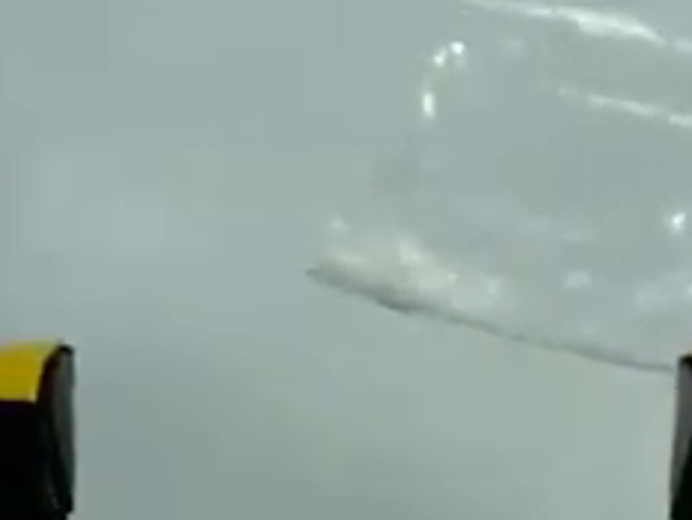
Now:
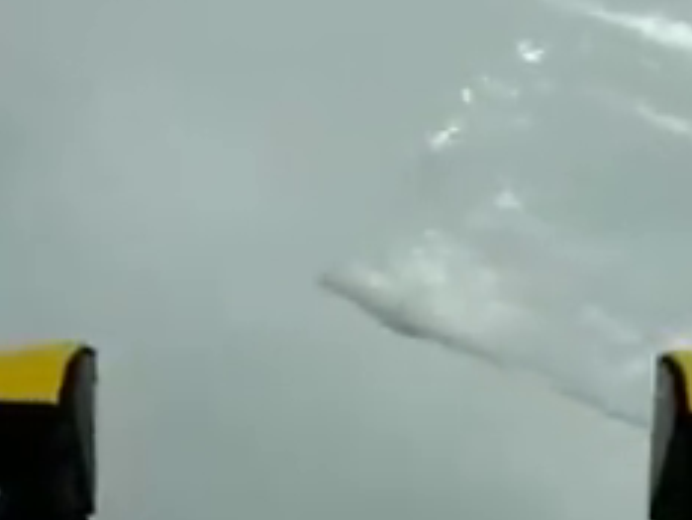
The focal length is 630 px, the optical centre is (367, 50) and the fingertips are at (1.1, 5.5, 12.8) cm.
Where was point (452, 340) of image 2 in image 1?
[439, 312]
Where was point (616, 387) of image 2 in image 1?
[603, 342]
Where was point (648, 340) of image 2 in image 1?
[629, 301]
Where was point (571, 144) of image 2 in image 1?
[524, 129]
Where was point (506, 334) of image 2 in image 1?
[489, 302]
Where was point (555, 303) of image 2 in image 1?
[531, 271]
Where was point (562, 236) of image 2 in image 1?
[529, 211]
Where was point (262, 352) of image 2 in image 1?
[258, 342]
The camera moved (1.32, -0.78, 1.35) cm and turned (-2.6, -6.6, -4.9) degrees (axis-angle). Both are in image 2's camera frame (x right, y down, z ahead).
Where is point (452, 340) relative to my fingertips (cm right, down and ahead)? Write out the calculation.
Match in image 1: (439, 312)
Lens distortion: too large to triangulate
Depth by eye ≈ 17.8 cm
Right of the camera ≈ 2.6 cm
Down from the camera ≈ 8.9 cm
Offset = (right, down, depth) - fingertips = (2.6, 8.9, 17.8) - (1.1, 5.5, 12.8) = (1.5, 3.4, 5.0) cm
Would closing now pinch that exact spot? no
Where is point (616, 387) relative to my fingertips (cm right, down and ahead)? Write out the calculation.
Match in image 1: (603, 342)
Lens distortion: too large to triangulate
Depth by eye ≈ 16.1 cm
Right of the camera ≈ 7.6 cm
Down from the camera ≈ 10.3 cm
Offset = (right, down, depth) - fingertips = (7.6, 10.3, 16.1) - (1.1, 5.5, 12.8) = (6.5, 4.8, 3.3) cm
Would closing now pinch that exact spot? no
